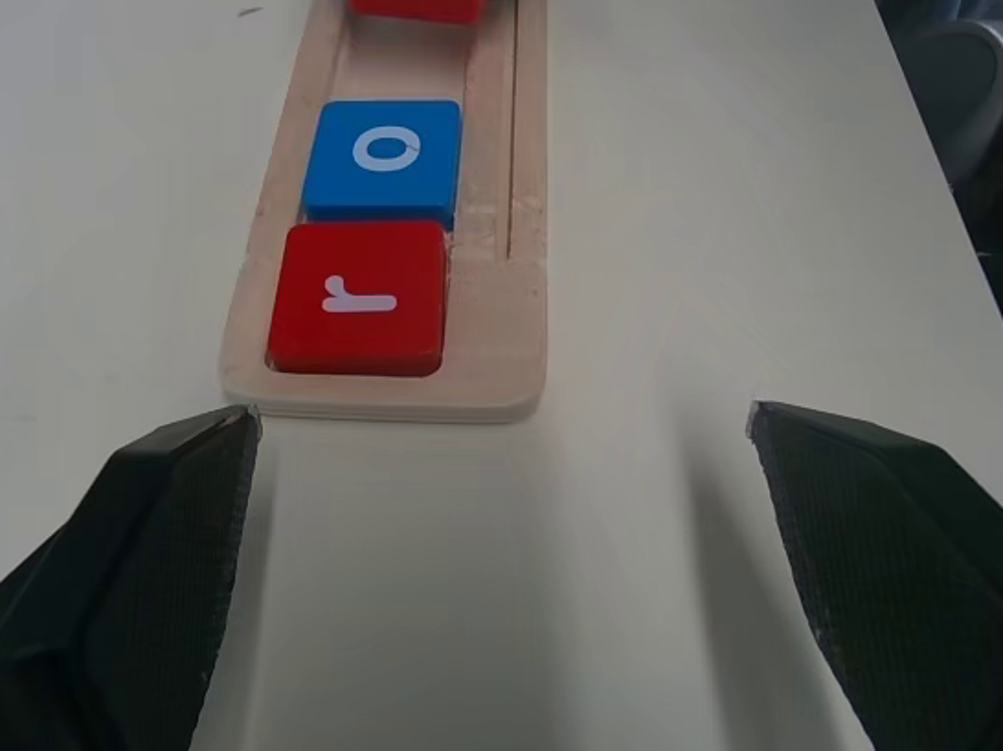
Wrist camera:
How about the blue block at <384, 158>, does it exceed 0.07 m across? Yes or no? Answer: no
